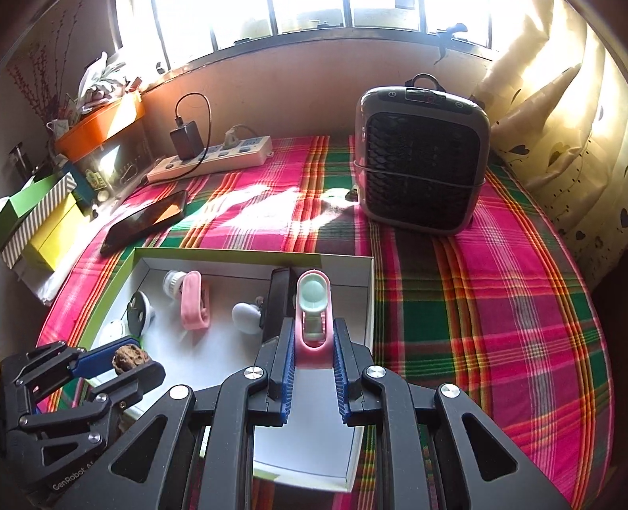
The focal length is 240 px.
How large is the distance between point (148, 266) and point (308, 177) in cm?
23.5

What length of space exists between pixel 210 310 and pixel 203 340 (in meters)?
0.03

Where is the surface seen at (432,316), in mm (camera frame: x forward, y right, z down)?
(169, 91, 47)

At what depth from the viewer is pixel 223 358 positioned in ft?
0.53

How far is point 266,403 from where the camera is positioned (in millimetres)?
67

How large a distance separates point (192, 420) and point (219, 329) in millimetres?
127

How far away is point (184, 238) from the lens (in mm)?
265

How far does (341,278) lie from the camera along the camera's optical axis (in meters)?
0.19

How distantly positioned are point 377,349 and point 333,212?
155mm

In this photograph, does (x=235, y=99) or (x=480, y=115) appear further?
(x=235, y=99)

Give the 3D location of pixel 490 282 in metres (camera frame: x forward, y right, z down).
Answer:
(0.179, 0.161, 0.023)

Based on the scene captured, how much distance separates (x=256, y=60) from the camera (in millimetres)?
364

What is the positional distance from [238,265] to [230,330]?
56mm

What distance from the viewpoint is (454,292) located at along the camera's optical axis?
180mm

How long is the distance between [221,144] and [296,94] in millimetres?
178

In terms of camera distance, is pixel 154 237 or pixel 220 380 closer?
pixel 220 380

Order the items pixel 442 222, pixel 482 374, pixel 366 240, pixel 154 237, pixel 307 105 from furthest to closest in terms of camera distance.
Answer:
pixel 307 105, pixel 154 237, pixel 366 240, pixel 442 222, pixel 482 374

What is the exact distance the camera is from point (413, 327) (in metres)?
0.17

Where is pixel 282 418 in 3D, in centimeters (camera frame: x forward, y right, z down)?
(6.4, -1.0, 5.2)

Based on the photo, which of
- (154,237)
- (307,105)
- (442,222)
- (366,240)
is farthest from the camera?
(307,105)

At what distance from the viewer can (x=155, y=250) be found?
207 mm

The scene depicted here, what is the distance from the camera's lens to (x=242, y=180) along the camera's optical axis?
338 mm

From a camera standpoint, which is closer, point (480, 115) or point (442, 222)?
point (480, 115)
